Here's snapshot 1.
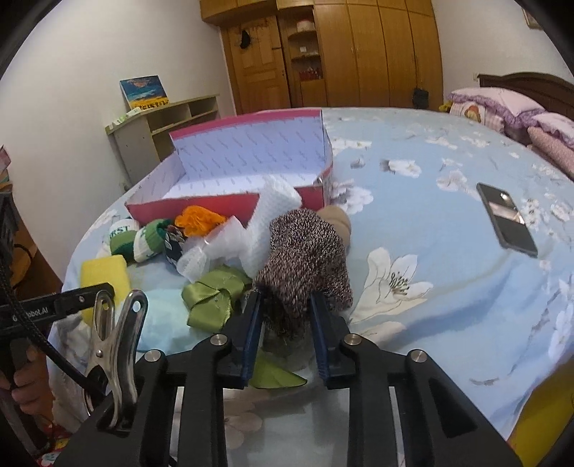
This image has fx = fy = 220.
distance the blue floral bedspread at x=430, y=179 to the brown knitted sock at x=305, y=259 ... 27.4 cm
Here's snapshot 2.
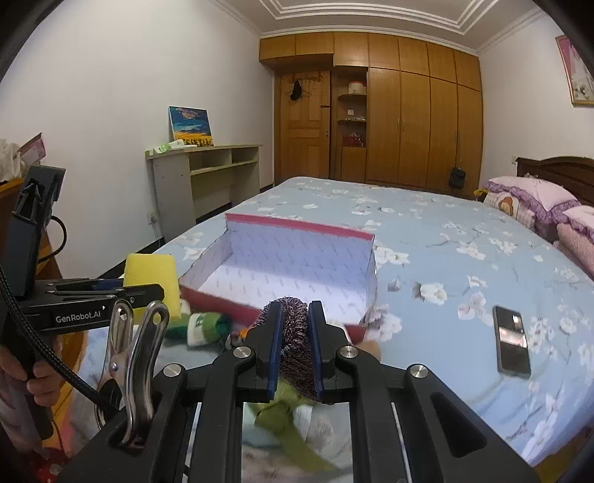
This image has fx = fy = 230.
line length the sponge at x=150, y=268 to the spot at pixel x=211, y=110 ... 225.2 cm
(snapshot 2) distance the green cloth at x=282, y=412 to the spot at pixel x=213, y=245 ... 30.7 cm
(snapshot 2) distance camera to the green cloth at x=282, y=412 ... 17.5 cm
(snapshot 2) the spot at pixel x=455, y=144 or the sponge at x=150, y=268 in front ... the sponge at x=150, y=268
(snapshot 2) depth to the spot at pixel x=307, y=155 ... 332.7 cm
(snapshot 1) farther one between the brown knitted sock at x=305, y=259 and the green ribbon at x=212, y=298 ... the green ribbon
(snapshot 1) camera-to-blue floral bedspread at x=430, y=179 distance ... 27.3 cm
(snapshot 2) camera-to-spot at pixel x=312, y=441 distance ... 16.8 cm
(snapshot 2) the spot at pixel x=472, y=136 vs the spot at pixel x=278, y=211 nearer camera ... the spot at pixel x=278, y=211
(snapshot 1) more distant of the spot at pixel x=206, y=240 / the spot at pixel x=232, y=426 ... the spot at pixel x=206, y=240
